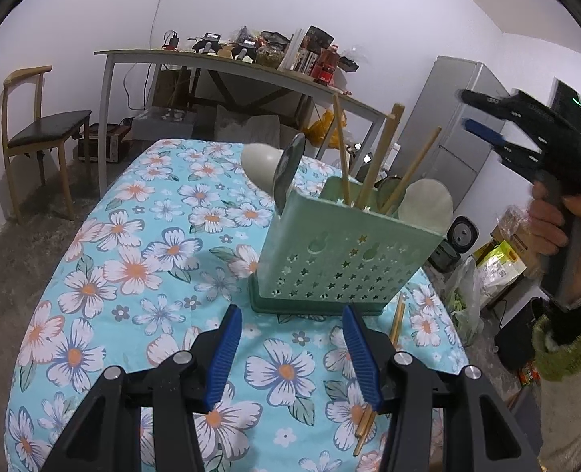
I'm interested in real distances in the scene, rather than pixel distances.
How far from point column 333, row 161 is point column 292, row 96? That's roughly 1.9 feet.
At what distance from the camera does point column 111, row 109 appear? Depth: 4.5 feet.
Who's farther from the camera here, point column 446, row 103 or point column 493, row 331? Point column 446, row 103 is the farther one.
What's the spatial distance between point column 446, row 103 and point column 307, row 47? They're about 3.9 feet apart.
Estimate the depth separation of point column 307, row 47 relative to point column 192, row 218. Looks like 3.2 feet.
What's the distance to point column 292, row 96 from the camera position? 5.2 feet, roughly.
